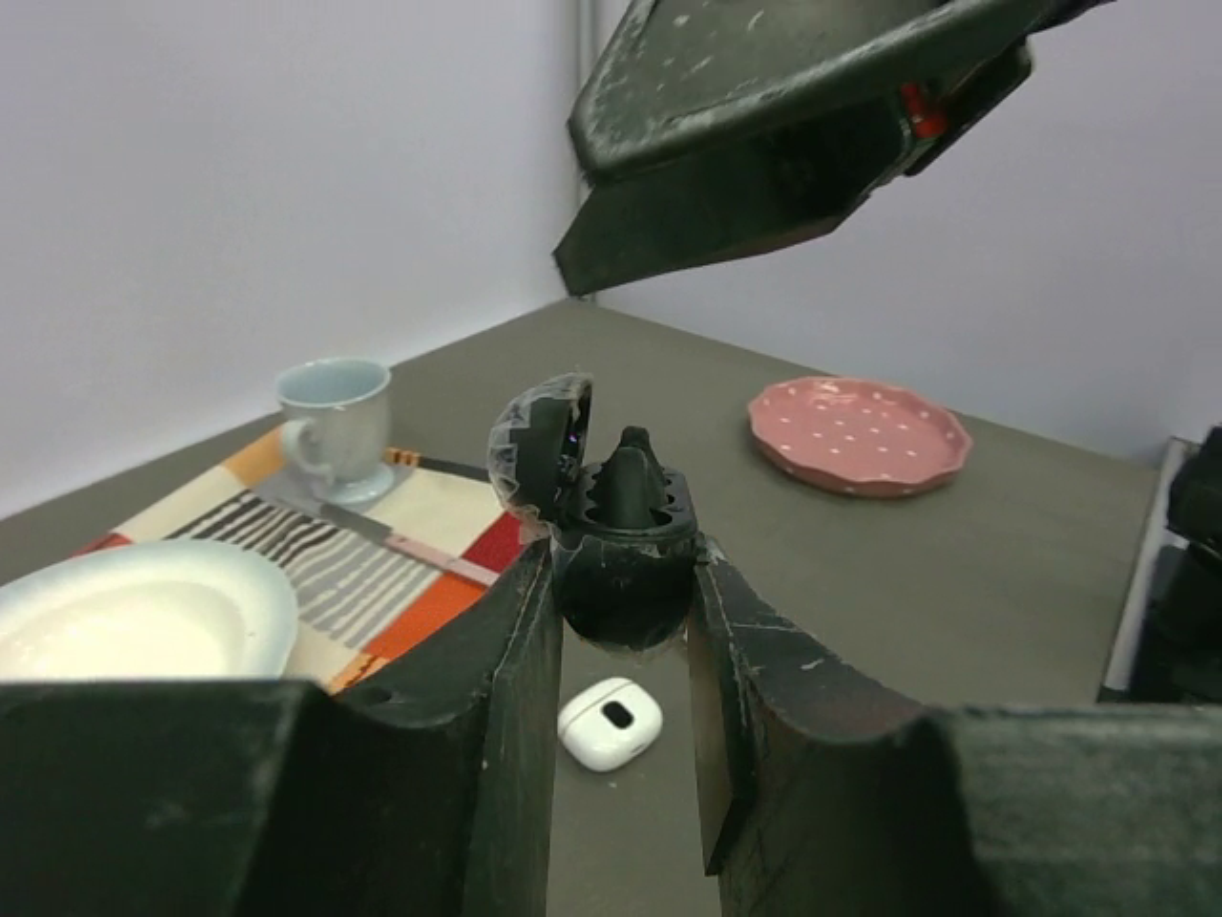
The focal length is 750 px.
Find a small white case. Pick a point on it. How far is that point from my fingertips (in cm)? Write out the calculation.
Where the fingertips would meet: pixel (625, 556), depth ≈ 14.9 cm
Small white case: pixel (608, 725), depth ≈ 39.1 cm
Ahead = object depth − fingertip depth = 39.1 − 14.9 = 24.2 cm
Right of the fingertips ≈ -0.8 cm
Down from the fingertips ≈ 12.0 cm
Distance = √(ahead² + right² + down²) = √(24.2² + (-0.8)² + 12.0²) = 27.0 cm
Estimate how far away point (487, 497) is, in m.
0.594
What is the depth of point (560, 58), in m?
0.910
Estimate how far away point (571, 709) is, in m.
0.402
